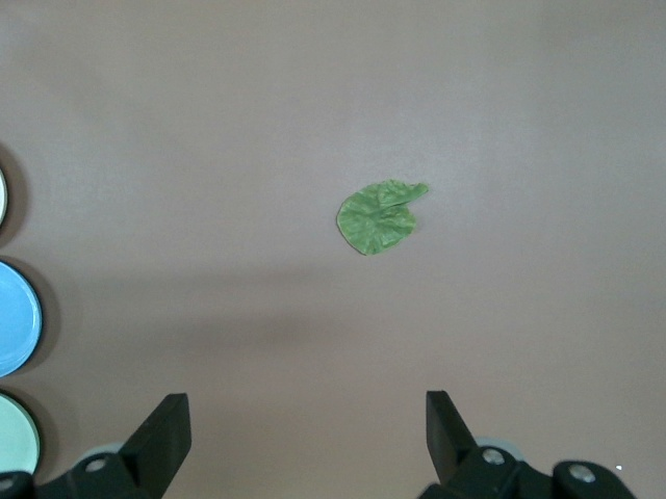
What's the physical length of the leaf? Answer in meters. ~0.147 m
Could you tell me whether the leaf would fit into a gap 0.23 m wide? yes
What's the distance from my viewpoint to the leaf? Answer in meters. ~0.622 m
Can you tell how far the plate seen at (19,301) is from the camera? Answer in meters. ~0.634 m
